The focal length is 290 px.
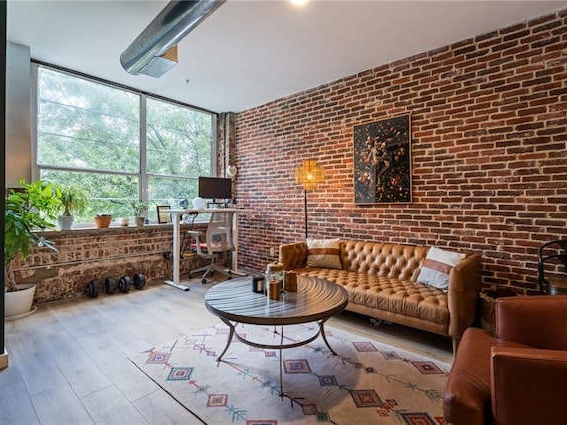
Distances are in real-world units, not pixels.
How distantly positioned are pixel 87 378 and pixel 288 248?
7.26 ft

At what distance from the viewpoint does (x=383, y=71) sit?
139 inches

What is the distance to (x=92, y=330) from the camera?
285cm

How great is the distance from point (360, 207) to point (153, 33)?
9.50 ft

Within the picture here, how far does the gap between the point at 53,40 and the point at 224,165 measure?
9.53ft

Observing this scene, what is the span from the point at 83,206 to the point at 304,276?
3052 millimetres

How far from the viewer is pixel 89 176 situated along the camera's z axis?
4171 mm

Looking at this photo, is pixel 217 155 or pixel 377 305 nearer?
pixel 377 305

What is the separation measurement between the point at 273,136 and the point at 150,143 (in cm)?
201

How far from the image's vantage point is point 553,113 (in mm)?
2492

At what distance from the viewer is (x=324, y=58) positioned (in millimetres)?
3428

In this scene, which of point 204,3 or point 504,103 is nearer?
point 204,3

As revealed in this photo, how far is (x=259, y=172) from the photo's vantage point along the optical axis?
512cm

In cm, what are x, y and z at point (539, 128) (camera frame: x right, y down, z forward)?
(232, -77, 255)

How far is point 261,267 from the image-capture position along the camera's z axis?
5.08m

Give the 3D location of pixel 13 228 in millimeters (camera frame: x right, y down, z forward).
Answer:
(-2588, 157, 2852)

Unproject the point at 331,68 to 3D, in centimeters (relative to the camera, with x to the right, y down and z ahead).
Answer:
(62, -185, 368)

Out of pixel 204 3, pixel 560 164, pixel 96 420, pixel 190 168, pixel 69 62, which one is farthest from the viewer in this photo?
pixel 190 168

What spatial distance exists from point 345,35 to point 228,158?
316cm

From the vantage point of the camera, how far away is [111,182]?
4.38 meters

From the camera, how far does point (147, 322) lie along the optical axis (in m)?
3.04

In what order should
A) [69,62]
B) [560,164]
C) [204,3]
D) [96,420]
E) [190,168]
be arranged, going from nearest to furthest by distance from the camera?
[96,420] → [204,3] → [560,164] → [69,62] → [190,168]

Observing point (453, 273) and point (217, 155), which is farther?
point (217, 155)
